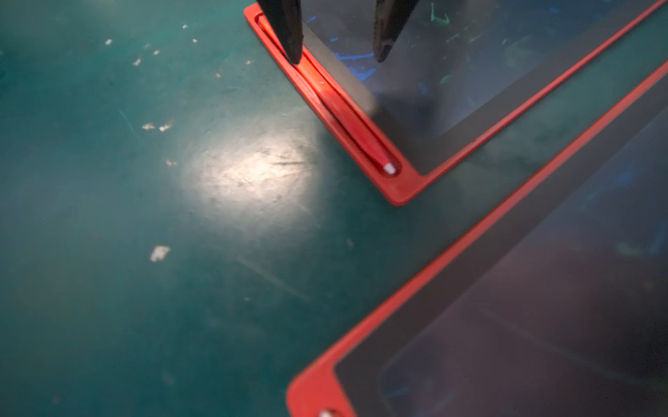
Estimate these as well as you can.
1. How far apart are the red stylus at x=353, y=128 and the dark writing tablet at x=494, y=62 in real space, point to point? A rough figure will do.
8 centimetres.
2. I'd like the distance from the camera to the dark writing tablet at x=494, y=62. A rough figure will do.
11 centimetres.
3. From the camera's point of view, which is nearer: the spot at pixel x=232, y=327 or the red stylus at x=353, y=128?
The spot at pixel x=232, y=327.
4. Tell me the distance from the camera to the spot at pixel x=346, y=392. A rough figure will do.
7 centimetres.
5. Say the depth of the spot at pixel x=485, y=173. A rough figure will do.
9 centimetres.
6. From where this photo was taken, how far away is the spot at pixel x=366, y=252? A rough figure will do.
8 centimetres.
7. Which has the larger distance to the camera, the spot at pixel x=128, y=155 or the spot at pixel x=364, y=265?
The spot at pixel x=128, y=155.
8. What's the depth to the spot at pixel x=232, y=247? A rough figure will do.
9 centimetres.
